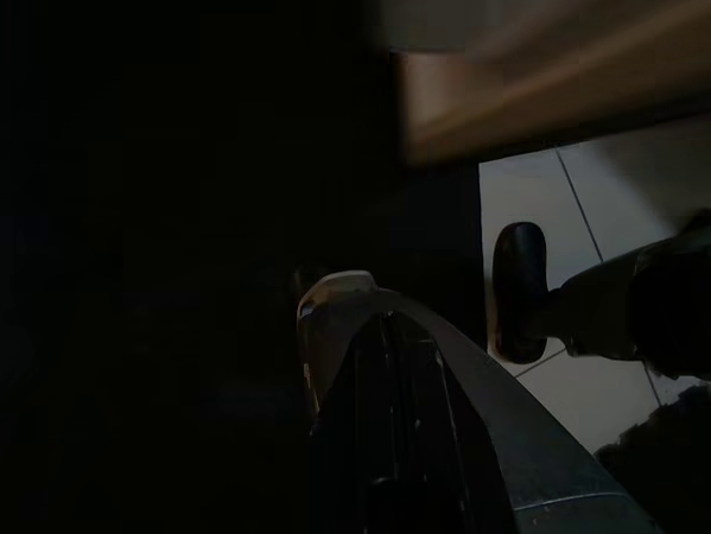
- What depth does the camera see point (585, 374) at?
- Around 67.1 cm.
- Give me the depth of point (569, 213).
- Around 68.1 cm.
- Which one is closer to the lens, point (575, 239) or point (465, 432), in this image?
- Point (465, 432).
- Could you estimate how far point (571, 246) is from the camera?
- Around 68.6 cm.
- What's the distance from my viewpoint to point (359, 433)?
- Around 7.3 cm.
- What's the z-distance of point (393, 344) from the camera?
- Around 9.3 cm.
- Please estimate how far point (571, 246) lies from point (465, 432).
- Around 67.9 cm.
